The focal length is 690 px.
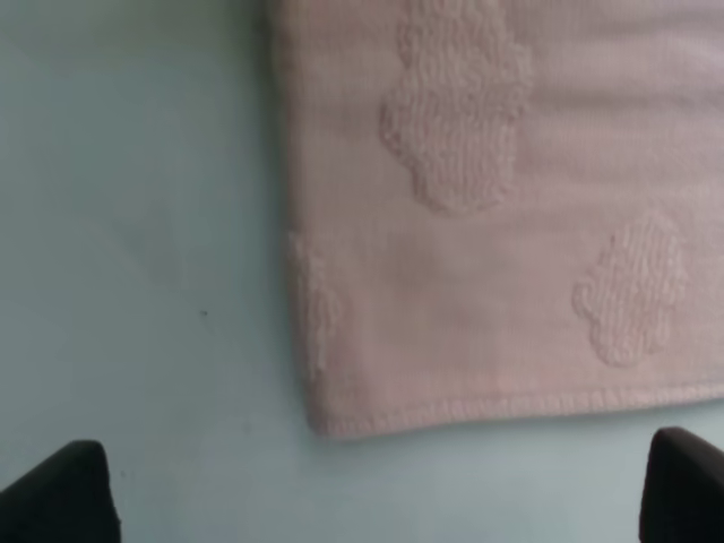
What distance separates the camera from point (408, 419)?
6.91 inches

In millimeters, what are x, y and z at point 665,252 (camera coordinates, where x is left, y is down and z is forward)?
(-76, -5, 174)

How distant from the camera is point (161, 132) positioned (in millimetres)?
160

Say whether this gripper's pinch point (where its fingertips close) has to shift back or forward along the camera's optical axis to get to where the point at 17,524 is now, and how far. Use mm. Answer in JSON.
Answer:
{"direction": "back", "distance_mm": 33}

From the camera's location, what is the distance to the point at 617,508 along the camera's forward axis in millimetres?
201

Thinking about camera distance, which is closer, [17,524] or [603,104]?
[17,524]

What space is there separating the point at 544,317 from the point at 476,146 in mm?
48

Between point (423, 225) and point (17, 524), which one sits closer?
point (17, 524)

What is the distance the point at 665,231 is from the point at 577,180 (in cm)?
2.8

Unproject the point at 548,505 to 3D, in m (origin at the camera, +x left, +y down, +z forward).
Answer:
(-0.052, 0.066, 0.198)

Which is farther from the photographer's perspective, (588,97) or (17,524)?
(588,97)

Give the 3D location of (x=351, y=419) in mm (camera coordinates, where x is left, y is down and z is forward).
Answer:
(3, 36, 173)

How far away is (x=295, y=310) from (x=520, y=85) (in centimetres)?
7.3

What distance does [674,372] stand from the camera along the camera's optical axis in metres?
0.186

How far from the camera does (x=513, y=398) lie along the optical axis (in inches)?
7.09

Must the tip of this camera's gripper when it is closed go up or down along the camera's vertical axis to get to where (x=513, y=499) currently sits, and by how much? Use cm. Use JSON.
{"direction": "down", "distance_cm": 3.4}

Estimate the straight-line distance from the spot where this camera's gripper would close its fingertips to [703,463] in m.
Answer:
0.050

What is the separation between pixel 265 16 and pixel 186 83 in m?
0.023

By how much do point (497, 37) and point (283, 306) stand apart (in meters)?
0.081

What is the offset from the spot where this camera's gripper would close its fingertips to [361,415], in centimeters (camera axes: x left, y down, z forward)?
(0.3, 0.6, 5.3)

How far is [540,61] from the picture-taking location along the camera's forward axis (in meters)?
0.155

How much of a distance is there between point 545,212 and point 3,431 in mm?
150

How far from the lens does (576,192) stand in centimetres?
16.7

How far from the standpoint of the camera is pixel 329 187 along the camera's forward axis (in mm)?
158

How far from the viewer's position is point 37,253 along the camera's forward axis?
16.9 cm
